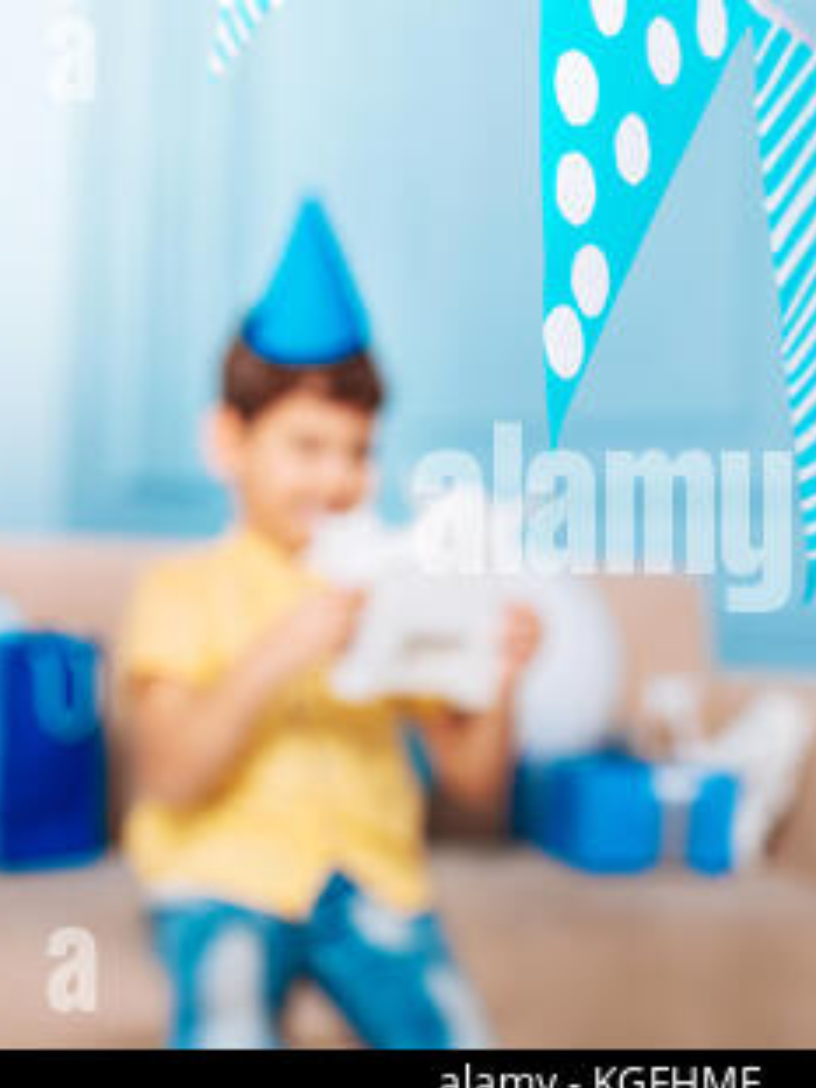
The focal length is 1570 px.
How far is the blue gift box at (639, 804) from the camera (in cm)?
133.2
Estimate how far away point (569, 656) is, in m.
1.39
